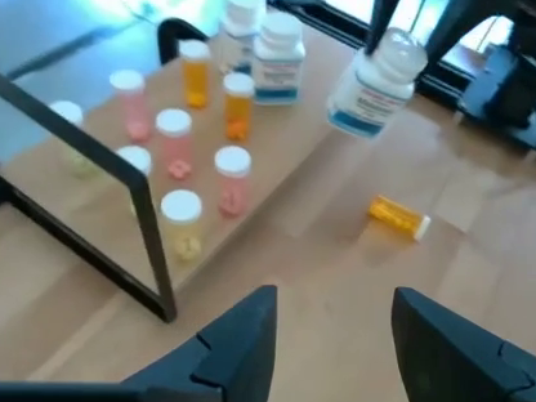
Operator: If the items were listed from top to bottom as they appear in the image, would the white bottle labelled Melatonin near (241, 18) come before the white cap near (182, 209)?
Robot: yes
Operator: Would a sideways shift to the camera's left take the gripper toward or away from the white bottle labelled Melatonin?
Robot: toward
